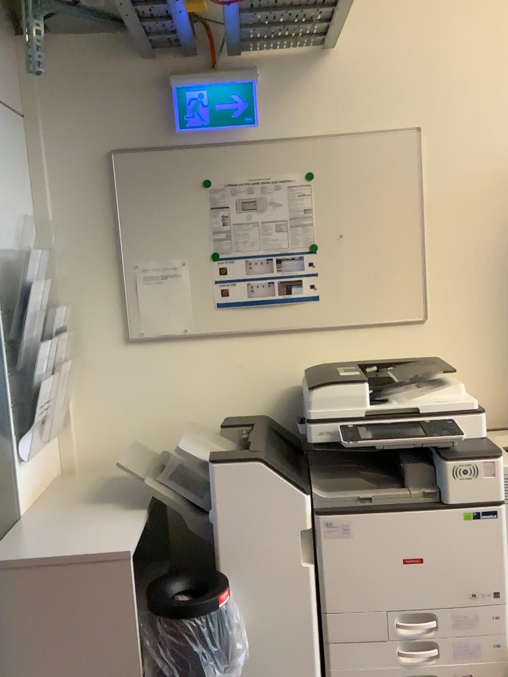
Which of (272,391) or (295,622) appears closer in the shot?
(295,622)

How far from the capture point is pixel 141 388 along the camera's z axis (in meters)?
2.88

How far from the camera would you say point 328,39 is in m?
2.56

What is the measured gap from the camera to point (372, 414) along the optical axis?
2.34 metres

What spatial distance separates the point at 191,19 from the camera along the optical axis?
229 centimetres

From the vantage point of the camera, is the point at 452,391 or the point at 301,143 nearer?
the point at 452,391

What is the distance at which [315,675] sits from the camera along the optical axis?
2.28 metres

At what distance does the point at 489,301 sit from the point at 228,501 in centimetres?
135

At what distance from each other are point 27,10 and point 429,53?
1477mm

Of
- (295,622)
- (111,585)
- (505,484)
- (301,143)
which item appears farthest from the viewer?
(301,143)

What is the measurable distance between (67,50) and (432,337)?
1814mm

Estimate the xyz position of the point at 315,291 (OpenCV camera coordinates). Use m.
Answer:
(0.24, -0.19, 2.82)

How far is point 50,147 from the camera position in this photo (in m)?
2.77

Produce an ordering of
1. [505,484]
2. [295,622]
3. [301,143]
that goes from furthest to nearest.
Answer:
[301,143] → [505,484] → [295,622]

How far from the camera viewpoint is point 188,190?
2778 mm

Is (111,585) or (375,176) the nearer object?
(111,585)

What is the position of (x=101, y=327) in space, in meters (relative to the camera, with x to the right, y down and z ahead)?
(-0.61, -0.04, 2.85)

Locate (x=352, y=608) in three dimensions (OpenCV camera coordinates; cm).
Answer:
(31, 85, 225)

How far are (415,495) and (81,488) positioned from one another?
3.98ft

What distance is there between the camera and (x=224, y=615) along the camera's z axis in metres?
2.10

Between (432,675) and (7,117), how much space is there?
7.70 feet

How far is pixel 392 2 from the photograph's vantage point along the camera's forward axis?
8.91ft

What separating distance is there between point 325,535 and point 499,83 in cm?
183
